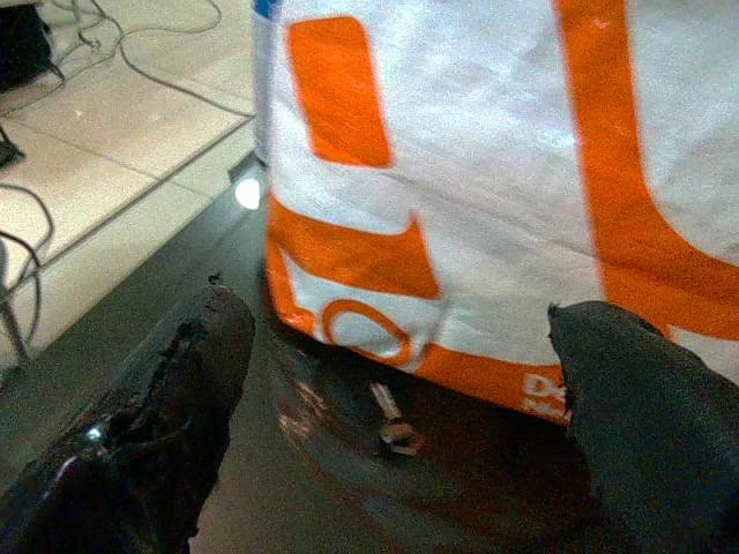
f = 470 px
Estimate the camera's range to the point at (716, 403). Measure in centimetres. Return JSON.

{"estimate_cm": 6.4}

Estimate the camera's range to the point at (254, 231). Measure in centimetres. Return JSON.

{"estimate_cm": 35.2}

Estimate the camera's range to the point at (383, 164). Measure in centimetres. Return JSON.

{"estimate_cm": 19.0}

Estimate the camera's range to the point at (269, 306). Measure in centimetres. Return JSON.

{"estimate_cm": 30.6}

Estimate the camera's range to the point at (308, 287). Measure in centimetres. Return JSON.

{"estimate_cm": 25.9}

Estimate the camera's range to the point at (140, 286). Measure in centimetres. Return JSON.

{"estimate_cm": 30.5}

I want to know how far the point at (383, 164) is from the point at (382, 510). Measure in centimetres. Return JSON.

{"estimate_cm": 16.9}

